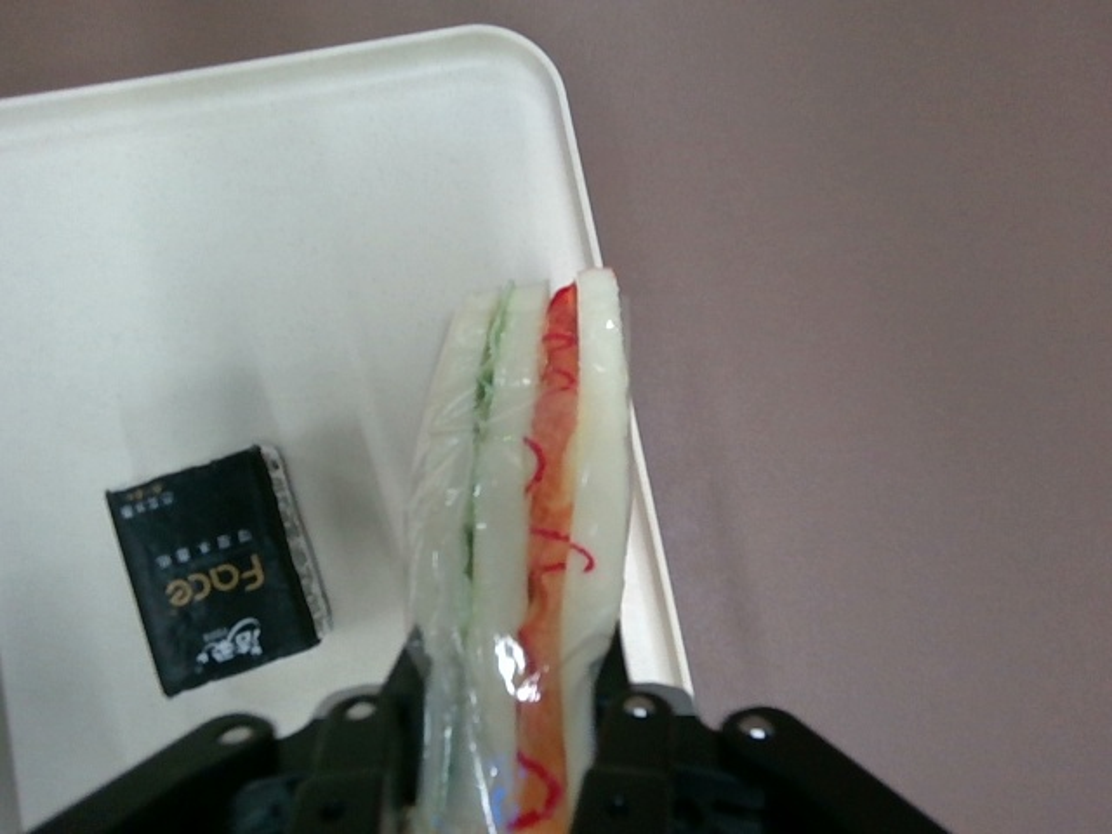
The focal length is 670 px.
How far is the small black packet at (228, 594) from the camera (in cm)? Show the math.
Actual span ≈ 7.1 cm
Edges: (190, 468), (252, 669)
Span in pixels = √((252 - 190)² + (669 - 468)²) = 210 px
Distance = focal length · actual span / span in pixels = 670 · 7.1 / 210 = 22.7 cm
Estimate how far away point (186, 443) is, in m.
0.25
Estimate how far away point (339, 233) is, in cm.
26.2
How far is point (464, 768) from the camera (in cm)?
11.9
